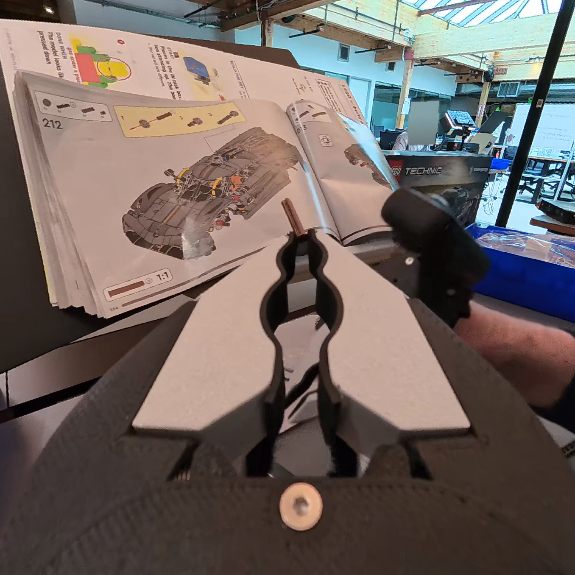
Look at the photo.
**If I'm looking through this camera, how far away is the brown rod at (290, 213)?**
151 millimeters

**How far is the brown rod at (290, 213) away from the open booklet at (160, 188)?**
190 millimeters

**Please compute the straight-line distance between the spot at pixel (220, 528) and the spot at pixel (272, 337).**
41 millimeters

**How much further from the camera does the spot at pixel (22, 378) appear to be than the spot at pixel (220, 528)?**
375 millimeters

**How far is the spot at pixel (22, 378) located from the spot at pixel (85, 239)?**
269 millimeters

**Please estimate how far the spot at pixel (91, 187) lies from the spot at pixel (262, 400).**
272 millimeters

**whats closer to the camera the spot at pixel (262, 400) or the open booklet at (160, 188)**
the spot at pixel (262, 400)

